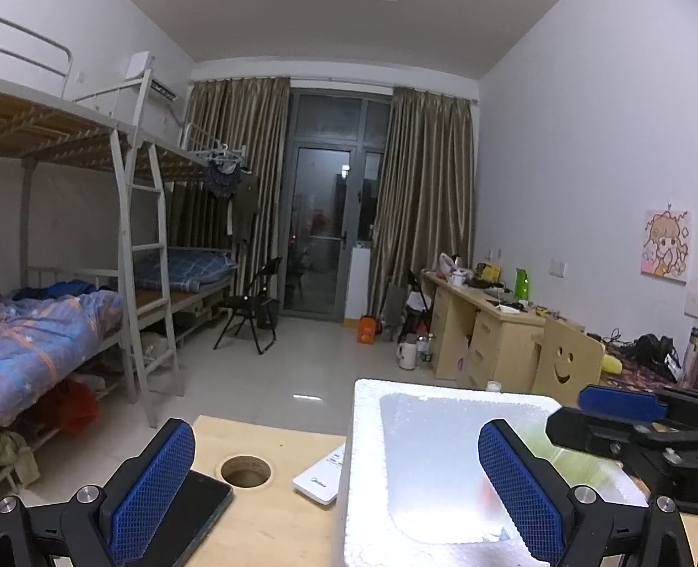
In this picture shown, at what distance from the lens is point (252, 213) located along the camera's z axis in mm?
3291

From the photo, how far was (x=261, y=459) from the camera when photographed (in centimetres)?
35.0

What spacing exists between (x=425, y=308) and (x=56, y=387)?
8.896 feet

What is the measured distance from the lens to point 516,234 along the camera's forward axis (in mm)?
2485

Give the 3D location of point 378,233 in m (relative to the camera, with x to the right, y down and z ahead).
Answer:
(0.300, -0.511, 3.464)

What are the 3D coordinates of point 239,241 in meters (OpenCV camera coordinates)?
(-1.081, -0.439, 3.259)

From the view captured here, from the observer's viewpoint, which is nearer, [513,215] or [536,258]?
[536,258]

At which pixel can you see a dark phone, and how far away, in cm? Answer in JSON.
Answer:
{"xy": [190, 523], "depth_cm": 21.9}

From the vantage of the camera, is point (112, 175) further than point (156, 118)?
No

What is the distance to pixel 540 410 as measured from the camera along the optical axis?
0.23 metres

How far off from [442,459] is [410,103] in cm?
376.3

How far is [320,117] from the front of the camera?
347.7 centimetres

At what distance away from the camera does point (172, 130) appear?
10.247 feet

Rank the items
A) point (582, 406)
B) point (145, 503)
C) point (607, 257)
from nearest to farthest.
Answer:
point (145, 503)
point (582, 406)
point (607, 257)

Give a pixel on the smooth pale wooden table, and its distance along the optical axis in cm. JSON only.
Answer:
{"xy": [273, 556], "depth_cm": 21.3}

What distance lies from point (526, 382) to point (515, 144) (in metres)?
2.04

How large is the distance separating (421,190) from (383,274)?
0.96m

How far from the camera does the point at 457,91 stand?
328.8 cm

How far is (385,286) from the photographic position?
345.5 centimetres
